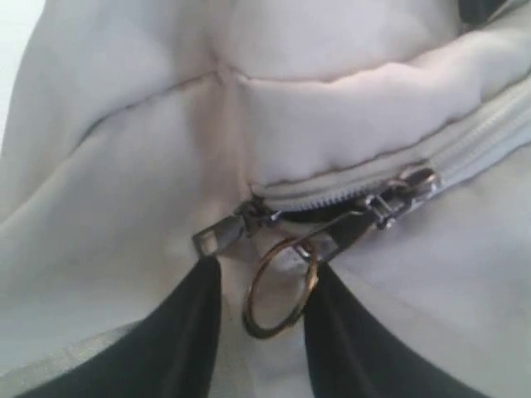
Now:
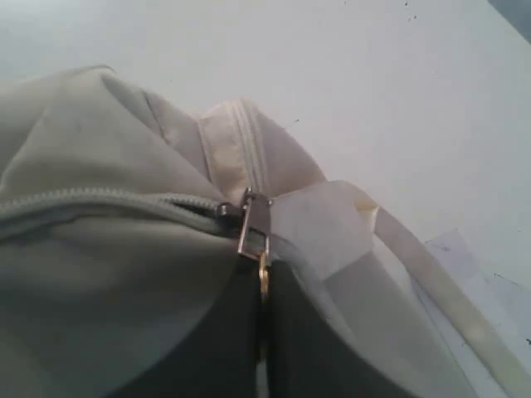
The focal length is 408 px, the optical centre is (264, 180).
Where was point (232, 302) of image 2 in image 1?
on the gripper
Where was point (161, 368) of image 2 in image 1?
on the gripper
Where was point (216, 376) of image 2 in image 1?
on the gripper
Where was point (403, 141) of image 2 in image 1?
out of view
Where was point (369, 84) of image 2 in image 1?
out of view
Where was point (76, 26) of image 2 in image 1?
out of view
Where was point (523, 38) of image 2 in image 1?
out of view
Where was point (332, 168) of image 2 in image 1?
out of view
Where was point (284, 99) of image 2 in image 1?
out of view
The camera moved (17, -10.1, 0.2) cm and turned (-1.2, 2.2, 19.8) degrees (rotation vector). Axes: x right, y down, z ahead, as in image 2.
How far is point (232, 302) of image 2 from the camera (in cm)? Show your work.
In image 1: it moves with the camera, so can't triangulate
Depth ≈ 9.0 cm
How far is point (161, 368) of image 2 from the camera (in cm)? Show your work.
In image 1: it moves with the camera, so can't triangulate
Depth ≈ 6.5 cm
